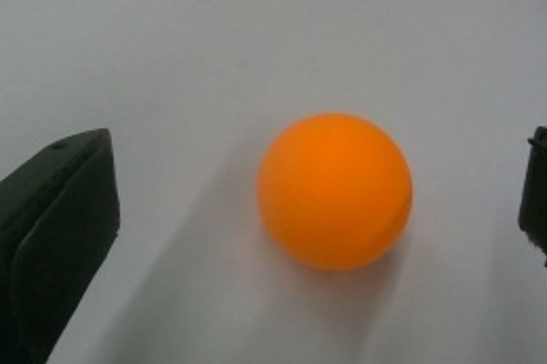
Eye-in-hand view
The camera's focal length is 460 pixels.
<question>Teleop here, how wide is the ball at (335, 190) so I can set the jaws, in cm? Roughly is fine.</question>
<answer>Close to 4 centimetres.</answer>
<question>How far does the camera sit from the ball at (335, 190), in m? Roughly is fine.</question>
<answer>Depth: 0.11 metres.</answer>
